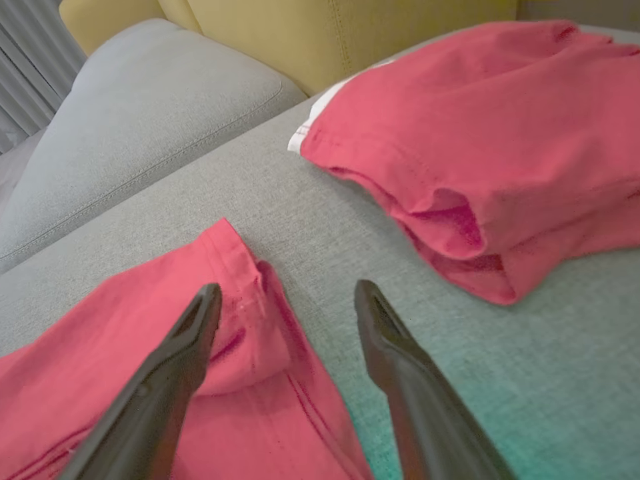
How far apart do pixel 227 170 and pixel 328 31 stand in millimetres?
281

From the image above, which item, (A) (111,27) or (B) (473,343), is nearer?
(B) (473,343)

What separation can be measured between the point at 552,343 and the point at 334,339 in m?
0.07

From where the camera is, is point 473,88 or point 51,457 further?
point 473,88

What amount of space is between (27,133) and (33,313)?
370.9cm

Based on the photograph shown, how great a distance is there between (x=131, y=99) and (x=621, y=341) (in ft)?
2.43

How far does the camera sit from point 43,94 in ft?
8.81

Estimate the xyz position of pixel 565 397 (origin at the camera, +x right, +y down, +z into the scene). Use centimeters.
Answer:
(7.4, 4.8, 10.2)

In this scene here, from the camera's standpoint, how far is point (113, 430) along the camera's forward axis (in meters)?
0.05

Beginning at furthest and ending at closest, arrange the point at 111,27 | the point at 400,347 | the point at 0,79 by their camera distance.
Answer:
the point at 0,79 → the point at 111,27 → the point at 400,347

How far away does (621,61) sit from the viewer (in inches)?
6.38

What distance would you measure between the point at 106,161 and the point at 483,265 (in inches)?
19.99

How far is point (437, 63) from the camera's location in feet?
0.56

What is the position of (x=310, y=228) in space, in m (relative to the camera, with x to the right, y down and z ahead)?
(-0.005, -0.006, 0.177)

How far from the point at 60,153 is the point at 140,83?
0.24 meters

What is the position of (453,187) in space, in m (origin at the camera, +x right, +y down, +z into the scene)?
(0.042, -0.017, 0.112)

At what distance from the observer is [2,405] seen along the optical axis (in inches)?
4.76

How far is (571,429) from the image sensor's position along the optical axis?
96 mm

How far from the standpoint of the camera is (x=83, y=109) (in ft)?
2.33

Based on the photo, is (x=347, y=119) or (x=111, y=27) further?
(x=111, y=27)

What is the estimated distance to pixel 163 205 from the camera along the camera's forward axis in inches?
9.97

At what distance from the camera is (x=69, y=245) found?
26.5cm

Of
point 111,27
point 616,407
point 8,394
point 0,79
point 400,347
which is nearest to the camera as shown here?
point 400,347
